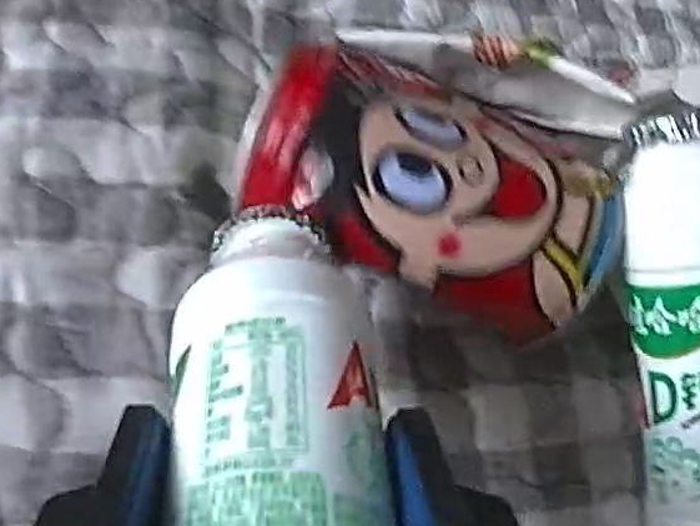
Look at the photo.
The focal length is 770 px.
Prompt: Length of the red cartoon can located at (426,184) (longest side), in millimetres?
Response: 89 millimetres

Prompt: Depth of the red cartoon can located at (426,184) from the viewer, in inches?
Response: 6.1 inches

